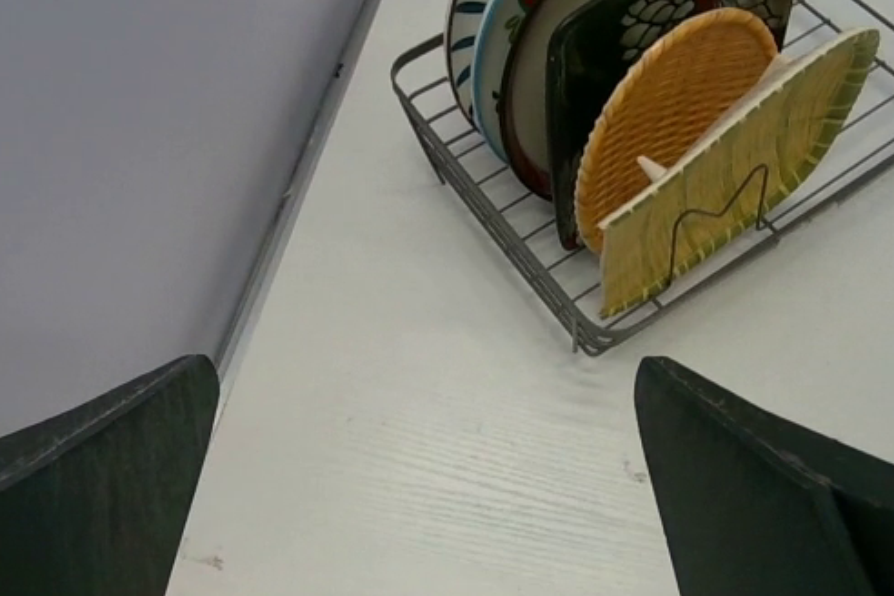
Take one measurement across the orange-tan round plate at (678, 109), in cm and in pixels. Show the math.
Physical span ≈ 15.5 cm
Edges: (574, 201), (753, 12)
Apparent span = √((753 − 574)² + (201 − 12)²) = 260 px
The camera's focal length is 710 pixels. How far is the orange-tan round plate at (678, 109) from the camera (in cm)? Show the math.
Distance = focal length × physical span / apparent span = 710 × 15.5 / 260 = 42.3 cm
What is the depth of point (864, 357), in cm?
48.3
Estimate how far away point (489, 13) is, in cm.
42.1
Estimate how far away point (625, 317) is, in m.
0.505
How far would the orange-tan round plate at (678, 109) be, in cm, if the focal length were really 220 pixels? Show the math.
Distance = focal length × physical span / apparent span = 220 × 15.5 / 260 = 13.1 cm
